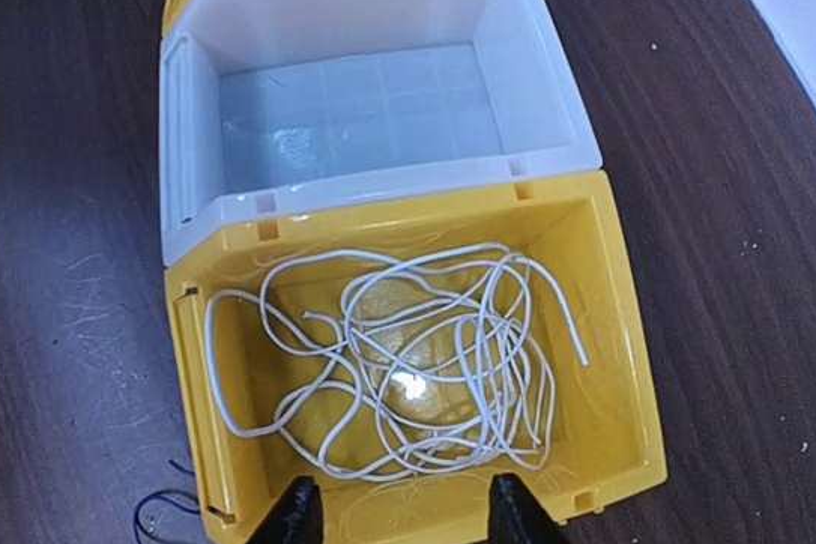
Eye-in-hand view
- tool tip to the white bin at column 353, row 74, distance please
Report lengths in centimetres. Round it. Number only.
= 23
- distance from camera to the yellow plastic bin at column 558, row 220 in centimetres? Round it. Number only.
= 19
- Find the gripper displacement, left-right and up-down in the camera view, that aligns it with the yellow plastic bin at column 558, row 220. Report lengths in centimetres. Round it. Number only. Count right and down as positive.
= (6, -1)
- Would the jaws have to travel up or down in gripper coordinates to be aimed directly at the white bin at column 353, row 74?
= up
